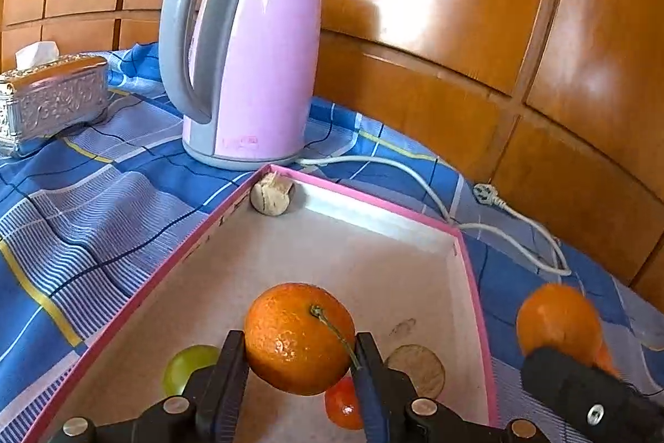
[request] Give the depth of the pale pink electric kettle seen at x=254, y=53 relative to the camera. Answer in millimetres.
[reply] Around 273 millimetres.
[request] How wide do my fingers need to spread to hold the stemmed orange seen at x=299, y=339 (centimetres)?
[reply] The stemmed orange seen at x=299, y=339: about 4 centimetres.
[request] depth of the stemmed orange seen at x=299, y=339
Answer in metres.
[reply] 0.10 metres, roughly.
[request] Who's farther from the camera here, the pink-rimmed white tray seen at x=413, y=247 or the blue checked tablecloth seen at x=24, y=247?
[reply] Farther: the pink-rimmed white tray
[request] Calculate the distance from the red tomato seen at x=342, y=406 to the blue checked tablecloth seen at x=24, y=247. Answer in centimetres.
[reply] Just about 23 centimetres.
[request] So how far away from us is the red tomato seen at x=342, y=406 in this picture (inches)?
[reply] About 5 inches.
